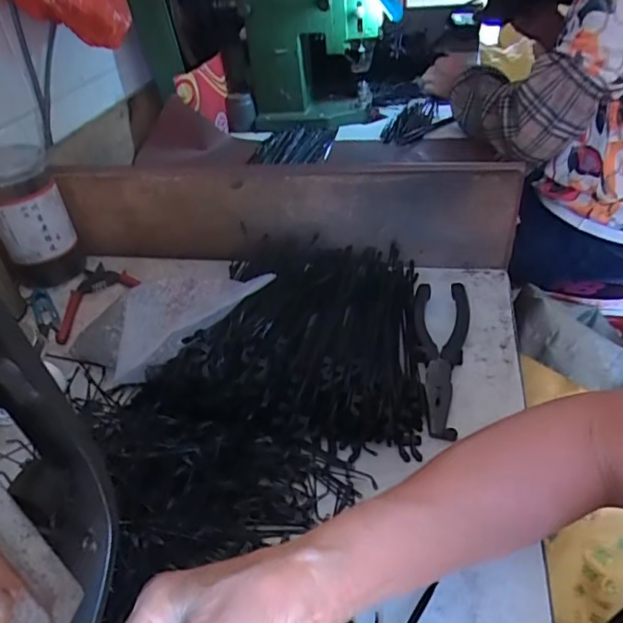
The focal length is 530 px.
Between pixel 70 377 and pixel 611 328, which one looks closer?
pixel 70 377

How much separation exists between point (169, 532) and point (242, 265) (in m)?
0.323

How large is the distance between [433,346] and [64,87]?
62.8 centimetres

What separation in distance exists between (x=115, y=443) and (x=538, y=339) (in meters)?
0.588

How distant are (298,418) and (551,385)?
0.458 metres

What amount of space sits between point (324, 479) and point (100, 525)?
18.1 centimetres

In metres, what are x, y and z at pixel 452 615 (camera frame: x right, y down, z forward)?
(0.083, 0.179, 0.313)

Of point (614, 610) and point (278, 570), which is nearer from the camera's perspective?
point (278, 570)

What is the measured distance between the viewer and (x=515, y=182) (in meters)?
0.522

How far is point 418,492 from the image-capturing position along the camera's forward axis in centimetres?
28.5

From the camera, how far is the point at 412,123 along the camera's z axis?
0.900m

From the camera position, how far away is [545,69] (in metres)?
0.696

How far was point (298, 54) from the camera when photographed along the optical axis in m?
0.922

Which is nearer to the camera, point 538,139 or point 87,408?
point 87,408

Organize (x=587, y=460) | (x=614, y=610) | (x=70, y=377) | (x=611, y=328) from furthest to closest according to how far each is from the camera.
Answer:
(x=611, y=328) > (x=614, y=610) > (x=70, y=377) > (x=587, y=460)

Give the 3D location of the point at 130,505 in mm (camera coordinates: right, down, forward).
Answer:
(-121, 130, 356)

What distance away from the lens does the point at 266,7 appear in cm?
86.7

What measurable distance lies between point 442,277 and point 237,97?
0.618 meters

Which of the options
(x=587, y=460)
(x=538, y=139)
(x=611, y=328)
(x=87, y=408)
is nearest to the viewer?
(x=587, y=460)

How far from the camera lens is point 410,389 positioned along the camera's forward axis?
43.6 cm

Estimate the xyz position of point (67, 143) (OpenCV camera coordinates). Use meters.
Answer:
(-0.336, -0.232, 0.732)

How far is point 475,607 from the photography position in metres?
0.314

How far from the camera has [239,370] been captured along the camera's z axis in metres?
0.414
